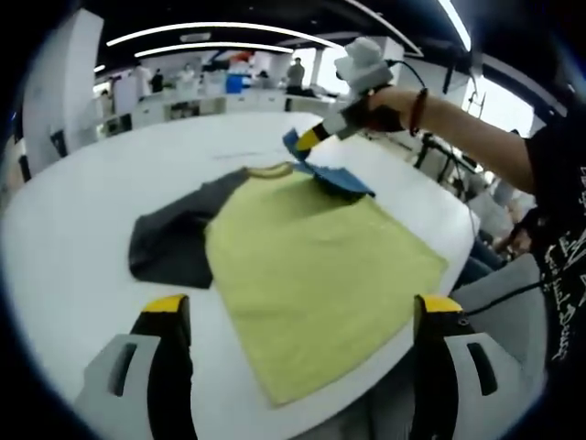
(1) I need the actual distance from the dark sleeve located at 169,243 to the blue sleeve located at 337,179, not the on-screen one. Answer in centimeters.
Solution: 39.6
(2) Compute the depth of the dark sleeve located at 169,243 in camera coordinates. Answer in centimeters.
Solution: 23.8
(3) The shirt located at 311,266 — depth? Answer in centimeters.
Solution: 26.7
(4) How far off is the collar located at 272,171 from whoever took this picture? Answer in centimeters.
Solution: 45.1
